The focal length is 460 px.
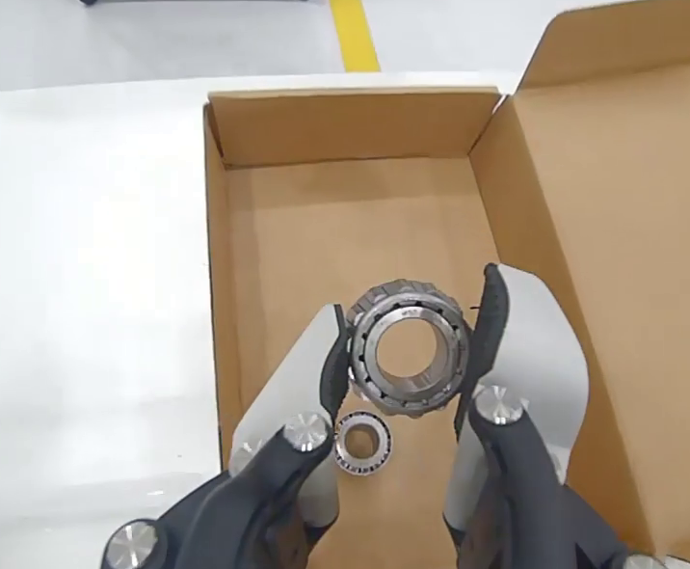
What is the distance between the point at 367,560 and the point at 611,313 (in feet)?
0.67

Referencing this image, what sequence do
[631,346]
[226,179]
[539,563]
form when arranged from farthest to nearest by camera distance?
[226,179], [631,346], [539,563]

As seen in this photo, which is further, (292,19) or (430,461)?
(292,19)

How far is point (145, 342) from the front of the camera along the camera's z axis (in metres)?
0.31

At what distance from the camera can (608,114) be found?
1.001ft

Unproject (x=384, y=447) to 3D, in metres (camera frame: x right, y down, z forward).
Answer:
(0.022, 0.099, 0.275)

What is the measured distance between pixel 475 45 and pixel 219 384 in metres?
1.47

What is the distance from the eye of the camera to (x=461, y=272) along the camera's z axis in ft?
1.11

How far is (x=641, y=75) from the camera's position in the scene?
30.9cm

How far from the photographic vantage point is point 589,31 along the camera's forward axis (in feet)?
0.95

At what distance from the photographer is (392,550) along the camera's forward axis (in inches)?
10.29

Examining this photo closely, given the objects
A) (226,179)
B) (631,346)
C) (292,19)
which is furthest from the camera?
(292,19)

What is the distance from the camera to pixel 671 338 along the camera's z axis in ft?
0.80

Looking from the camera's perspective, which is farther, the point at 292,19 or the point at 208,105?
the point at 292,19

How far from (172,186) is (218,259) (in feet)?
0.37

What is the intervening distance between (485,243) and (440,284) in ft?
0.17

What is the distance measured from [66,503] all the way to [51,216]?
7.85 inches

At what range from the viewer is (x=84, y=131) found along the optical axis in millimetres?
383

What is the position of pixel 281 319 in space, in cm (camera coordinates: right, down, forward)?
(-4.4, 2.4, 31.8)

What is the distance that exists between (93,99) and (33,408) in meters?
0.25

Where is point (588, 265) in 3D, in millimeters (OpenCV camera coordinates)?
(147, -12, 270)

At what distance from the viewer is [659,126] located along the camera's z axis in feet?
0.96
